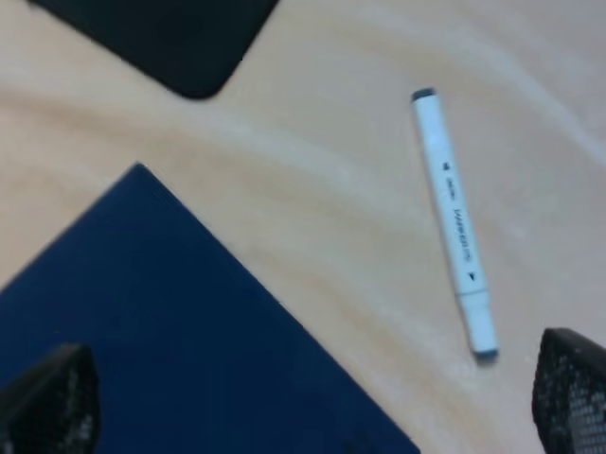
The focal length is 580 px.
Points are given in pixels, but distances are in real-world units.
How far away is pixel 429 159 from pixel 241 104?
4.24 inches

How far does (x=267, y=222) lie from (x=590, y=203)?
0.607 ft

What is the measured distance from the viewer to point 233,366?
11.49 inches

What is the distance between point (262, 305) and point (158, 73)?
137mm

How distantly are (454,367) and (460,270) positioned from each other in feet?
0.18

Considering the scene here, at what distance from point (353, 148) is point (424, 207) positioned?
5.2 cm

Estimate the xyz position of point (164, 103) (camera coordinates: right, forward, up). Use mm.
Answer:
(-76, 313, 67)

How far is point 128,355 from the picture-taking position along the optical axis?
289 mm

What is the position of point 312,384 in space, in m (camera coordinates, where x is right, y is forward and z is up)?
(0.004, 0.295, -0.080)

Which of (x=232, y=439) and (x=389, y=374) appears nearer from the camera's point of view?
(x=232, y=439)

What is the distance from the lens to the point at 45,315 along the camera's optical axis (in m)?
0.29

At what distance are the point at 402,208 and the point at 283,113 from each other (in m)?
0.09

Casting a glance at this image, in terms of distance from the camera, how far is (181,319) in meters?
0.29

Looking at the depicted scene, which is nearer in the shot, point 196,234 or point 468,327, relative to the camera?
point 196,234

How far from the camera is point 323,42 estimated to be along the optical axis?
0.33 metres

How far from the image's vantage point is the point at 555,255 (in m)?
0.33

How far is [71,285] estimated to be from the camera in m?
0.29

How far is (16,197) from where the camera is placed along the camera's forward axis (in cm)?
30.3

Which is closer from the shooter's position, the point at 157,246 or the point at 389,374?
the point at 157,246

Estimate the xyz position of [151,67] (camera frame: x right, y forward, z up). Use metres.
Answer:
(-0.082, 0.313, 0.086)

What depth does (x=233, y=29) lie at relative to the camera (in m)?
0.32
